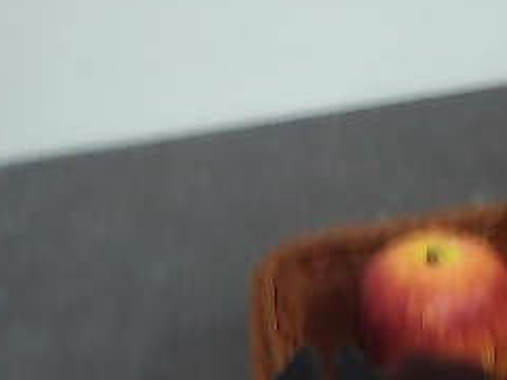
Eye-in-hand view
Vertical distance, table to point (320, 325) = 34 mm
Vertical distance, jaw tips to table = 210 mm
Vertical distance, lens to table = 287 mm
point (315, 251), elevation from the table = 60 mm
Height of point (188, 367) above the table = 0 mm
